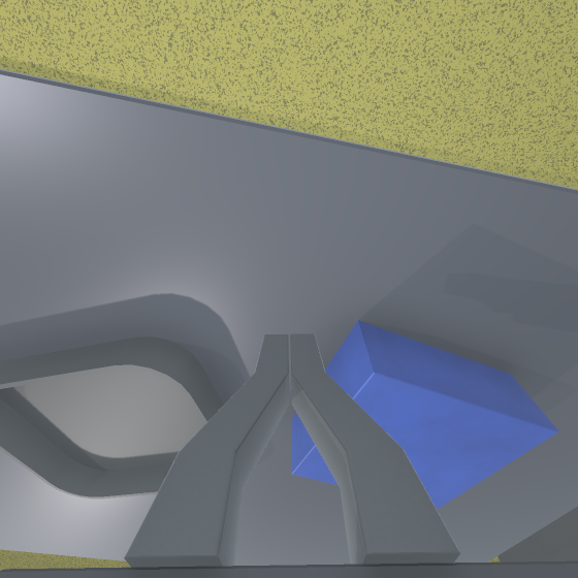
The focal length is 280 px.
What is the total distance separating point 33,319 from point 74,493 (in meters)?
0.249

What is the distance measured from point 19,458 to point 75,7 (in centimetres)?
88.1

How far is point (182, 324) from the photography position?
0.799 ft

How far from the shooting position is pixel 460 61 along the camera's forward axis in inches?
25.38

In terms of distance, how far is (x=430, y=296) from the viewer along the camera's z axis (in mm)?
222

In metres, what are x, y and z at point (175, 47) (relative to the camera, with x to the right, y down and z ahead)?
(-0.262, -0.558, 0.646)

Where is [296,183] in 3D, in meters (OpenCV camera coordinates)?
(0.005, -0.069, 0.180)

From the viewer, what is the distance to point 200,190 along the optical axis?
0.605 feet

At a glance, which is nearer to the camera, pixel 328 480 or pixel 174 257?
pixel 174 257

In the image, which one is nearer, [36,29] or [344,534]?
[344,534]

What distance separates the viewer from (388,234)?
19.7 cm

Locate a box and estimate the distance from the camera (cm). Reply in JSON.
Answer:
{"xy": [430, 411], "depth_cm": 20.5}

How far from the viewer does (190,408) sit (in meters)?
0.299

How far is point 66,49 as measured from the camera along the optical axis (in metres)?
0.652

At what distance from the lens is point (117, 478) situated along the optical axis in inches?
14.22

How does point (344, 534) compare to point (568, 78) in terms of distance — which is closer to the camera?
point (344, 534)

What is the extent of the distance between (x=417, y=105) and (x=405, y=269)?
69.1 centimetres

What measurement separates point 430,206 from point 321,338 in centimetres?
13.3

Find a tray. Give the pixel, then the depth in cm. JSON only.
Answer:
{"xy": [104, 414], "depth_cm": 30.9}
